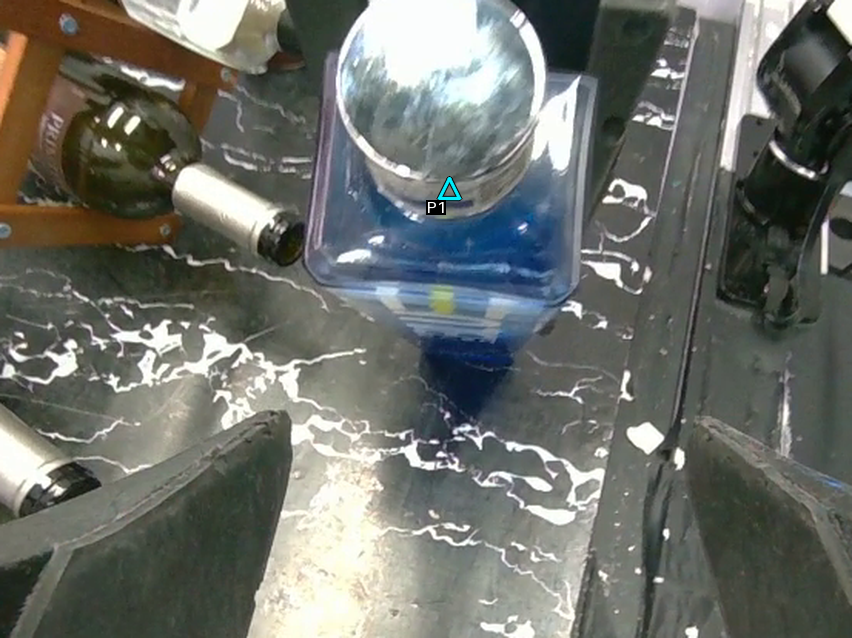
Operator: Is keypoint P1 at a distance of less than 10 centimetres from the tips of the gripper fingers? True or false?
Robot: True
